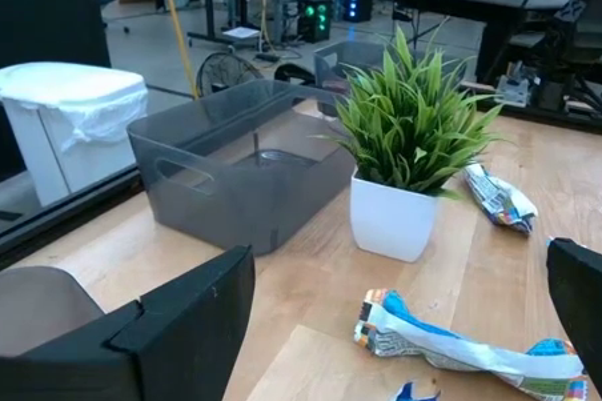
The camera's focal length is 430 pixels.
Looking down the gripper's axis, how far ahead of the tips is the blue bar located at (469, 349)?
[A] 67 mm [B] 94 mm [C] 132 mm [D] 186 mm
B
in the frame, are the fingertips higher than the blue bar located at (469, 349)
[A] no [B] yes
B
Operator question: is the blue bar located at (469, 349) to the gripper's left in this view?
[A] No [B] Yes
A
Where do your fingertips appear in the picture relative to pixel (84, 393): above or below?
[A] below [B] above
B
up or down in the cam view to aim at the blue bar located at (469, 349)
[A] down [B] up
A
